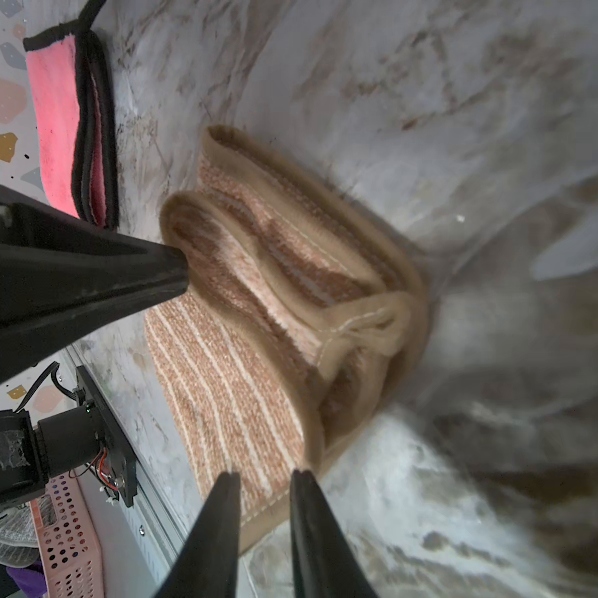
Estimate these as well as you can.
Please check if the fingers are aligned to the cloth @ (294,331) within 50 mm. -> yes
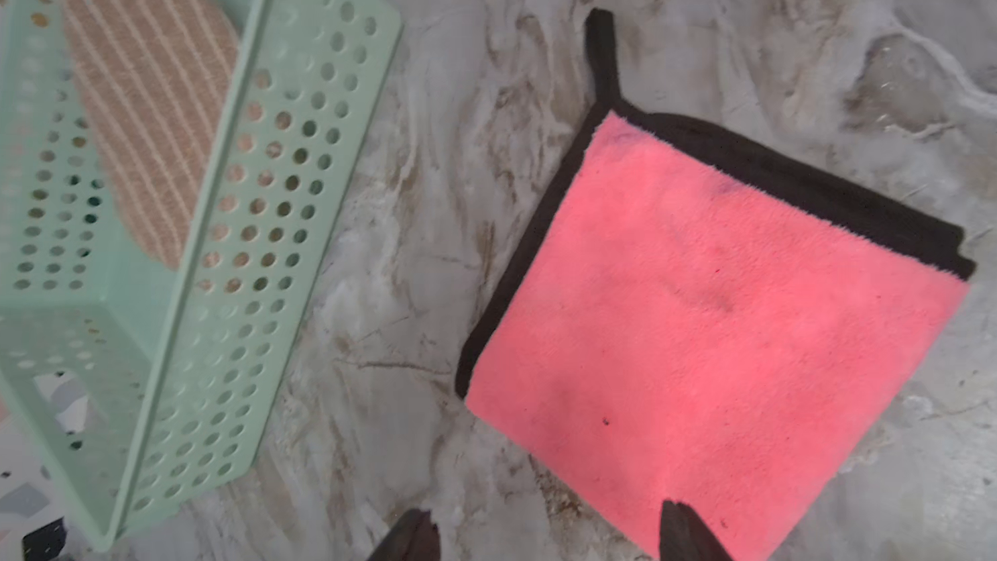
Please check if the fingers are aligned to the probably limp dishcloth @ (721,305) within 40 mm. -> no
